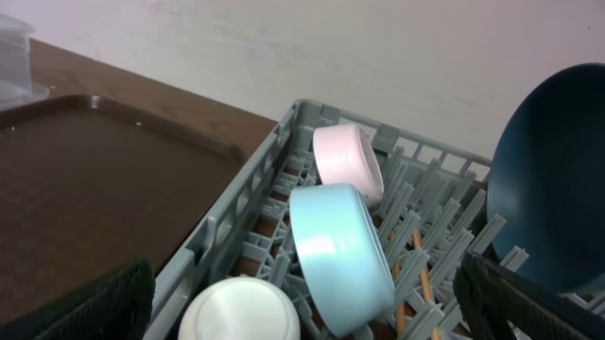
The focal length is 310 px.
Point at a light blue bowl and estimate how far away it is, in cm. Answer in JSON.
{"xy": [341, 255], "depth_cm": 19.6}
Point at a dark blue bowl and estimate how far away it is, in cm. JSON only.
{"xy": [546, 176], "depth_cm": 32.6}
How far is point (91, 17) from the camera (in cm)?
60.8
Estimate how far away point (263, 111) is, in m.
0.617
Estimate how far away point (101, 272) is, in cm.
25.4
